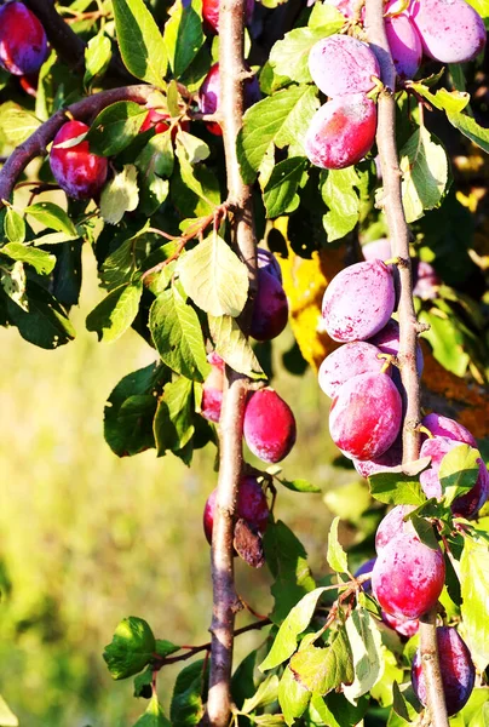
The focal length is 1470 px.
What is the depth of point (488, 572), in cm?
64.0
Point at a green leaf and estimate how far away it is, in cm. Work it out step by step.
Location: (286, 568)
Edge pixels: (281, 521), (282, 620)
Span in pixels = √((282 - 281)² + (620 - 521)²) = 99 px
True span ≈ 6.0 cm
Depth = focal length × true span / span in pixels = 1470 × 6.0 / 99 = 89.1 cm
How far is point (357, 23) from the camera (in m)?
0.76
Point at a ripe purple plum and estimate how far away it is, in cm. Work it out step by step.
Location: (449, 670)
Edge pixels: (448, 715), (449, 627)
Span in pixels = √((449 - 448)² + (715 - 627)²) = 88 px
True span ≈ 4.1 cm
Depth = focal length × true span / span in pixels = 1470 × 4.1 / 88 = 68.5 cm
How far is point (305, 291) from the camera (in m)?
1.12
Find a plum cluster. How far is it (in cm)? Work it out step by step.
Location: (344, 102)
Edge pixels: (338, 169), (346, 35)
Span in pixels = √((346 - 338)² + (169 - 35)²) = 134 px
True span ≈ 6.5 cm
Depth = focal length × true span / span in pixels = 1470 × 6.5 / 134 = 71.3 cm
